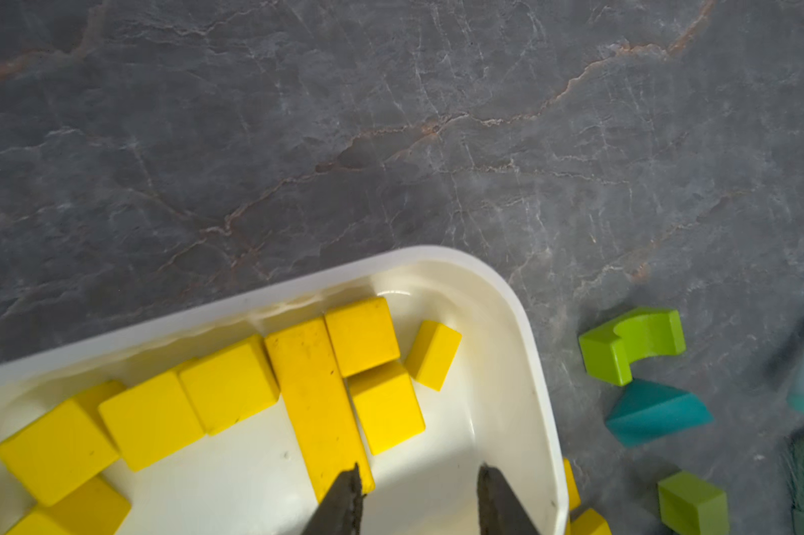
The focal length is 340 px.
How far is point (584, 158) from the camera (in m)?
0.23
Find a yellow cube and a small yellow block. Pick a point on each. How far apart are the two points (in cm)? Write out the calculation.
Yellow cube: pixel (359, 323), depth ≈ 16.4 cm
Small yellow block: pixel (430, 359), depth ≈ 17.4 cm
Difference across the image ≈ 3.9 cm
Depth difference = 17.4 − 16.4 = 1.0 cm
Straight-line distance = √(difference across the image² + depth difference²) = √(3.9² + 1.0²) = 4.0 cm
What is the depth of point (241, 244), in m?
0.18
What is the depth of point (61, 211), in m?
0.16
